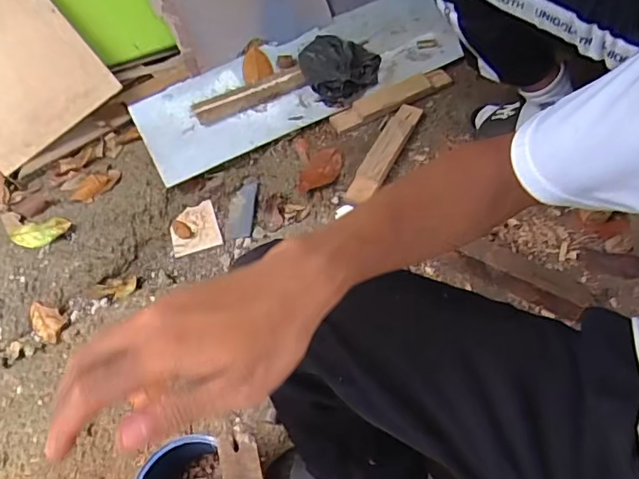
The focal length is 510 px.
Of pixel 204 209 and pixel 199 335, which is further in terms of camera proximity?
pixel 204 209

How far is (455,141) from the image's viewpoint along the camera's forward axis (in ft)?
3.73

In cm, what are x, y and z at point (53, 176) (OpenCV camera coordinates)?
(-58.6, -13.8, 113.3)

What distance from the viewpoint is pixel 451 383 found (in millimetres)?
444

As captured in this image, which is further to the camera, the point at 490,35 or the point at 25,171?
the point at 25,171

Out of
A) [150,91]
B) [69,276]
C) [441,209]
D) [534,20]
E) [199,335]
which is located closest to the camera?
[199,335]

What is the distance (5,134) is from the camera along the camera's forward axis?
1.12 meters

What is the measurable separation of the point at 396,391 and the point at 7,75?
111.0 cm

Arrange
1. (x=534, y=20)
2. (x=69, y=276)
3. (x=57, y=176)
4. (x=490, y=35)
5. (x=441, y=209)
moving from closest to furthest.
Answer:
1. (x=441, y=209)
2. (x=534, y=20)
3. (x=490, y=35)
4. (x=69, y=276)
5. (x=57, y=176)

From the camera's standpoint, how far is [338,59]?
1.22 meters

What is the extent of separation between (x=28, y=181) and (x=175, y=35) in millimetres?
477

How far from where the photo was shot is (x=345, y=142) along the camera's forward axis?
114.2 centimetres

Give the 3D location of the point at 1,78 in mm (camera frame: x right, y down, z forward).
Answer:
(-683, -346, 1106)

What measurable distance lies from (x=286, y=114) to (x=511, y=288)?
62.3 centimetres

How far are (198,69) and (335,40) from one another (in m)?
0.35

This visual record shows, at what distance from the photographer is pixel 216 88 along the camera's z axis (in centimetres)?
121.1

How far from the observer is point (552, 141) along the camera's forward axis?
1.156 ft

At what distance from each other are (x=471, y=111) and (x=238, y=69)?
0.55m

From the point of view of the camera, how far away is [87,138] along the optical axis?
1181 mm

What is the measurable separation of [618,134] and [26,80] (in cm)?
118.4

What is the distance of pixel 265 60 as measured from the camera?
1.23 meters

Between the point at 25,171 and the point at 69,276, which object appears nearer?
the point at 69,276

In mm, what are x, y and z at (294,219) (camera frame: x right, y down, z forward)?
(-52, -42, 1080)
